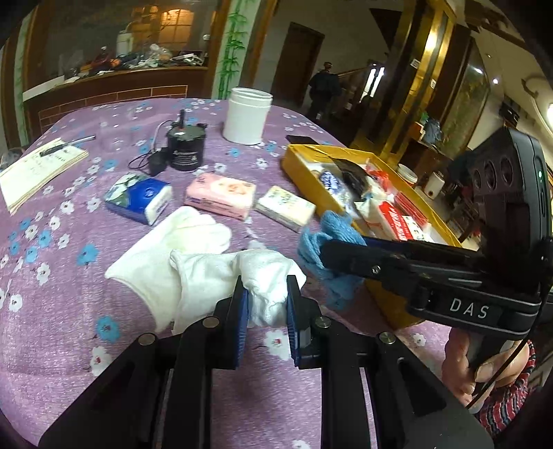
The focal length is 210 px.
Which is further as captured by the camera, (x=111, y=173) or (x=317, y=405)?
(x=111, y=173)

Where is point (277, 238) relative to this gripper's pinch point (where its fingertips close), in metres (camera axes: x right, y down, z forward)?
(0.014, -0.021, 0.110)

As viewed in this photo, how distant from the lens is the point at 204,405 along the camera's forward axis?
0.04 metres

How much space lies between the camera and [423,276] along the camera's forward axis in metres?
0.07

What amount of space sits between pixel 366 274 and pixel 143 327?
16.2 centimetres

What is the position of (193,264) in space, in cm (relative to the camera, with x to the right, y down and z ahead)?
(-4.6, 2.4, 13.1)

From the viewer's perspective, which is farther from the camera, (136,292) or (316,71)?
(316,71)

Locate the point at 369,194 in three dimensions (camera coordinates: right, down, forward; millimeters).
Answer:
(156, -47, 291)

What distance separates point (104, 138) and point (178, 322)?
42.8cm

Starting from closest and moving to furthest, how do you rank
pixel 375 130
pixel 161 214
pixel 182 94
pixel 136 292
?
pixel 136 292 → pixel 161 214 → pixel 182 94 → pixel 375 130

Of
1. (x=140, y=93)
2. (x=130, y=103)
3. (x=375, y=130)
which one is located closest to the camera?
(x=130, y=103)

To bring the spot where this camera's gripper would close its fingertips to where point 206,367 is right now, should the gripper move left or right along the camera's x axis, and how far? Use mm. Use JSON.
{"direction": "left", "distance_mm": 18}

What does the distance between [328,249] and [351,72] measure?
11.964 ft

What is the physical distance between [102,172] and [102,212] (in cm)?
9.9

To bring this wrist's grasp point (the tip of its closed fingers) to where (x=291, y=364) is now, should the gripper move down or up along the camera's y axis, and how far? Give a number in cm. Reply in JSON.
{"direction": "down", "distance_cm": 7.5}

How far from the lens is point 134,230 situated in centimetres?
19.8

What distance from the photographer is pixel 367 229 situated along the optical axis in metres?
0.24

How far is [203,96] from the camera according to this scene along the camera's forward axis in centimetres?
103.7

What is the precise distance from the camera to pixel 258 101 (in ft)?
1.13

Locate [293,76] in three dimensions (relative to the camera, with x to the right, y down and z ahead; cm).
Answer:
(64.5, -347.5, 402.6)

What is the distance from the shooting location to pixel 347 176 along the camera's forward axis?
0.35 meters

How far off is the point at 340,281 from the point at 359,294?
0.10 meters

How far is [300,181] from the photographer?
0.31m

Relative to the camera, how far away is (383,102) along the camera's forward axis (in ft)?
5.40

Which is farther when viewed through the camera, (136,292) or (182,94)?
(182,94)

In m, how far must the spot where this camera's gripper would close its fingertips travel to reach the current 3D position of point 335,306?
0.06

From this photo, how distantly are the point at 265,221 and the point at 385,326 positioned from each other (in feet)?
0.60
